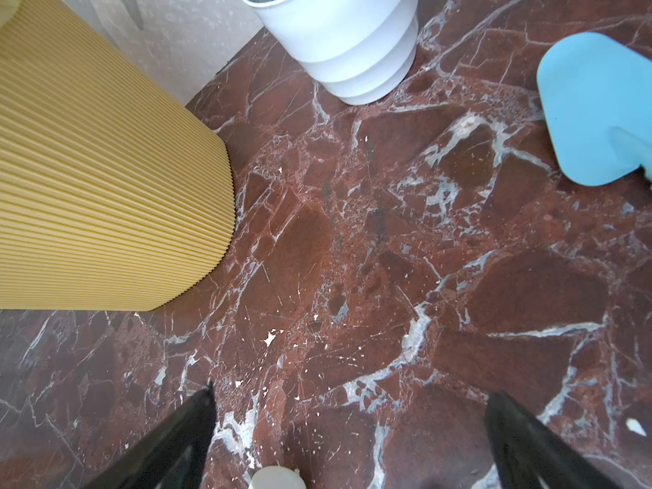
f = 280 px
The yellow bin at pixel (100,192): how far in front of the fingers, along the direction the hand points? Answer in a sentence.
In the gripper's forward direction, the gap from the tips to the yellow bin at pixel (100,192) measures 13.5 centimeters.
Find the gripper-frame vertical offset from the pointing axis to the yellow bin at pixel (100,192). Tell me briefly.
Shift 3.1 centimeters up.
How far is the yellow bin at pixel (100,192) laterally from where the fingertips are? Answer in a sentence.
The arm's lateral step to align the jaws with the yellow bin at pixel (100,192) is 17.6 centimeters left.
